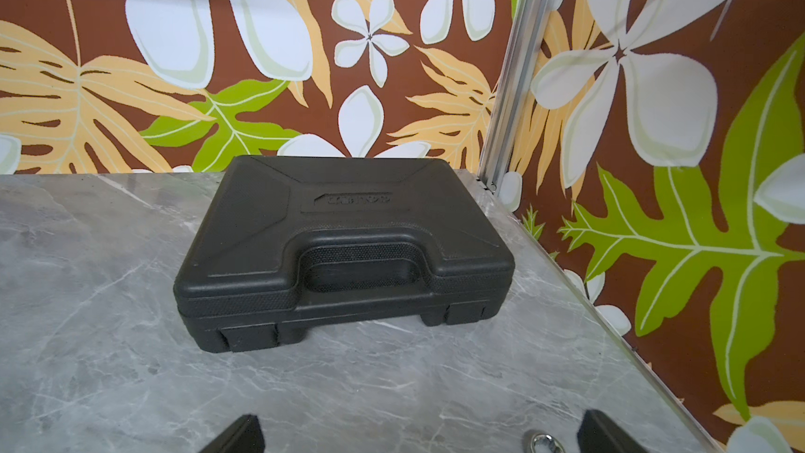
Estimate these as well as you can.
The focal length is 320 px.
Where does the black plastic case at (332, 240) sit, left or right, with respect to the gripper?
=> left
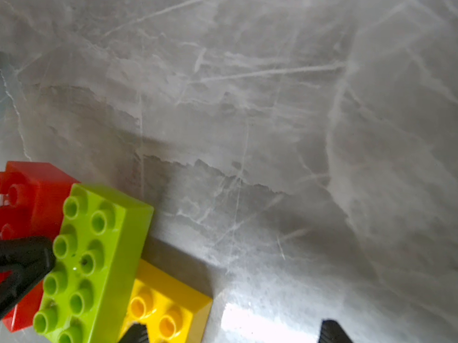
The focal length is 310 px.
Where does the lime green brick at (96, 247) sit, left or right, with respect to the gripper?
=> left
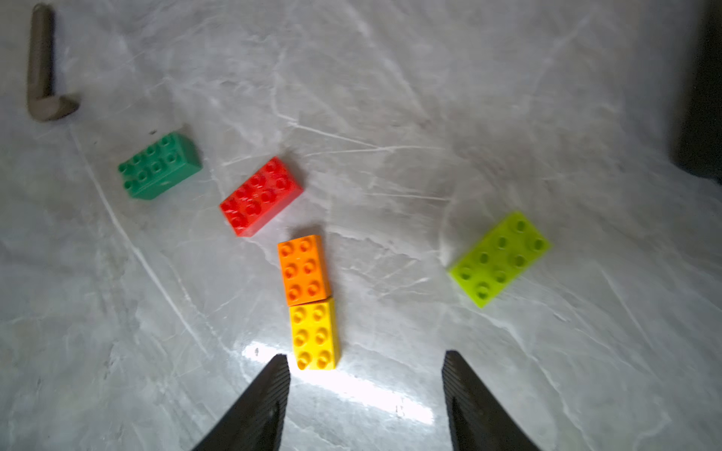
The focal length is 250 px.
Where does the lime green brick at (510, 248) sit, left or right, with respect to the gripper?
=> right
